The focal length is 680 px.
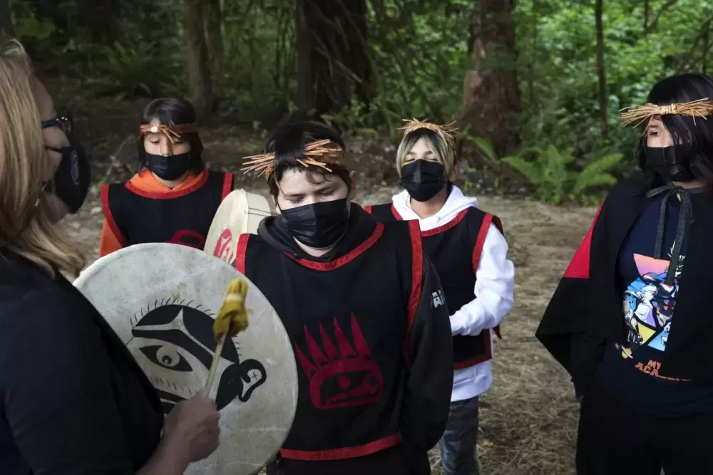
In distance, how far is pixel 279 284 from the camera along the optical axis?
2182 mm

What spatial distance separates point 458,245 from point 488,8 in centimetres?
775

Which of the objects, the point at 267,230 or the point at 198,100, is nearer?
the point at 267,230

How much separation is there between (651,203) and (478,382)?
1.06 m

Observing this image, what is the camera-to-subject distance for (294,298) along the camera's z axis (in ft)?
7.07

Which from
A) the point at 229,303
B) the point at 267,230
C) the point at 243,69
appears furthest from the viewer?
the point at 243,69

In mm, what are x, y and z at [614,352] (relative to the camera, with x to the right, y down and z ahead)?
(944, 422, 2479)

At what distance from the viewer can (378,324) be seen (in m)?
2.13

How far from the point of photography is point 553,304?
2736 millimetres

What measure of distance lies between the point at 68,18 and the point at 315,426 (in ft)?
51.6

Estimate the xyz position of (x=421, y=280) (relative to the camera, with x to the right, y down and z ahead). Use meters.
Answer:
(0.21, 0.14, 2.18)

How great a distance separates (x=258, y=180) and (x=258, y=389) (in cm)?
829

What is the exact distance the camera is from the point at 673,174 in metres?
2.34

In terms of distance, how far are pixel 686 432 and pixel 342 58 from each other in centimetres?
1009

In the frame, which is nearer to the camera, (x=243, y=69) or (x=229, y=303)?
(x=229, y=303)

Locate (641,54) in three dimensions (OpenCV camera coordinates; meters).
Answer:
(6.48, -4.17, 15.45)

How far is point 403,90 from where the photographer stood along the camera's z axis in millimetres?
11250

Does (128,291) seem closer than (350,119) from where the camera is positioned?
Yes

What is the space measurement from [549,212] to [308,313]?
7.74 m

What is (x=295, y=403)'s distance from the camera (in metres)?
1.98

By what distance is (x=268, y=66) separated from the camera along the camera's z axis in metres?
13.4

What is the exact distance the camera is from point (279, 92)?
12.5 m

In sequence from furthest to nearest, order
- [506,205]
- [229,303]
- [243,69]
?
[243,69]
[506,205]
[229,303]
